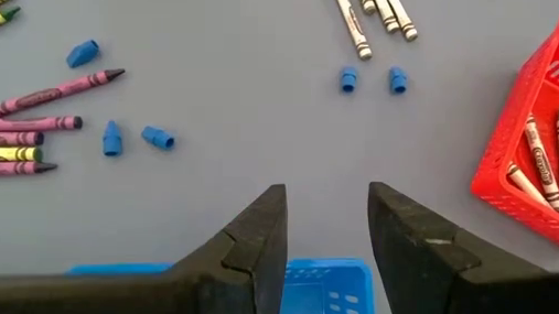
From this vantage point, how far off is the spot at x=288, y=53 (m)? The depth is 0.278 meters.
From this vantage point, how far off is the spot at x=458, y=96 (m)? The depth is 0.277 meters.
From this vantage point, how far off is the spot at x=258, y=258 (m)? The depth is 0.064 meters.
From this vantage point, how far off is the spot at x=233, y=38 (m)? The depth is 0.278 meters.
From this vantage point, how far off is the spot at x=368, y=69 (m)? The depth is 0.278 meters.
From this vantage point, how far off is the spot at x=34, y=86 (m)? The depth is 0.256 meters.
